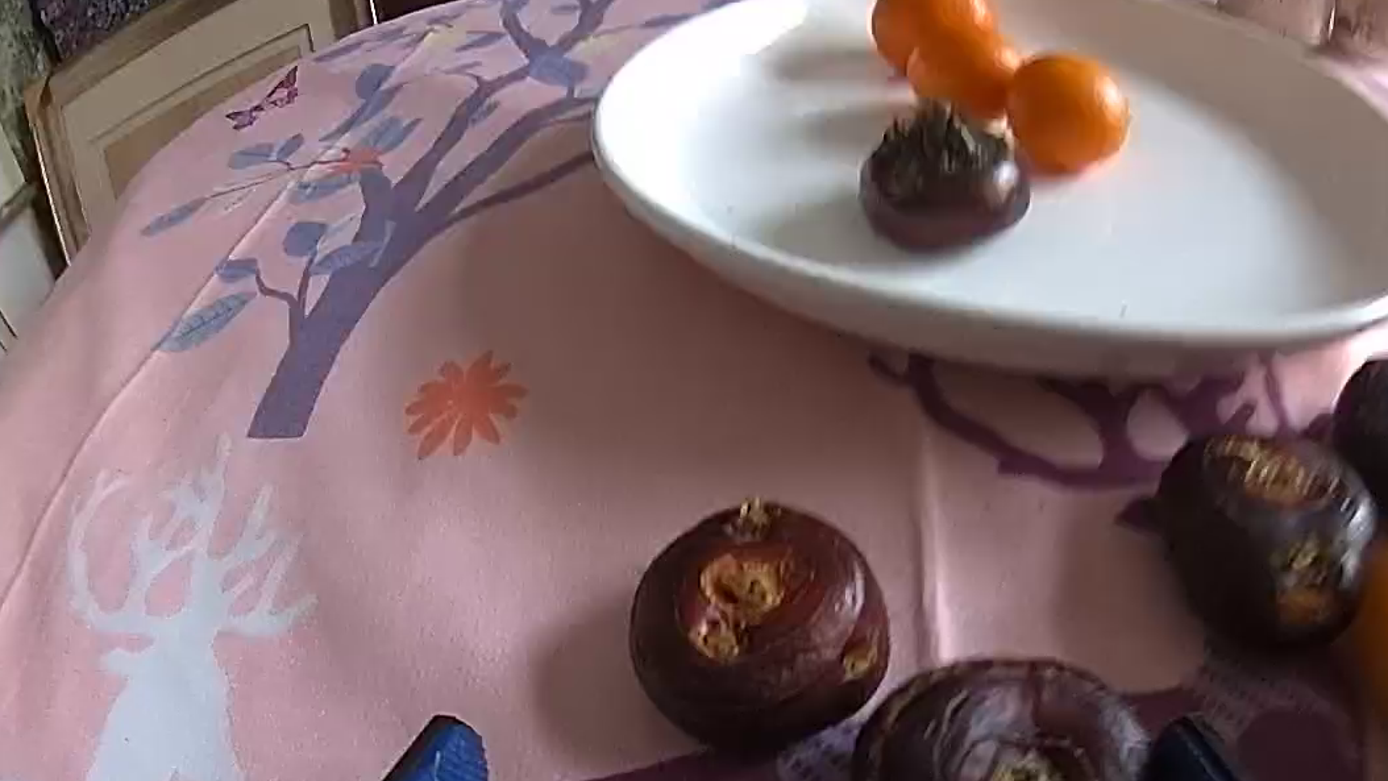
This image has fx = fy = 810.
> For a two-finger grasp, how wide is the dark fruit at pixel (755, 630)?
[a] 68 mm
[b] 13 mm
[c] 23 mm
[d] 39 mm
[d] 39 mm
> Check which of the white plate at pixel (1259, 207) and the dark fruit at pixel (755, 630) is farther from the camera.
[a] the dark fruit
[b] the white plate
[b] the white plate
> What's the camera depth reading for the pink patterned cloth at pixel (345, 451)?
[a] 41 mm
[b] 177 mm
[c] 67 mm
[d] 109 mm
[b] 177 mm
> Taking depth into account, what's the distance between the pink patterned cloth at pixel (345, 451) and the white plate at pixel (1259, 207)?
[a] 393 mm
[b] 268 mm
[b] 268 mm
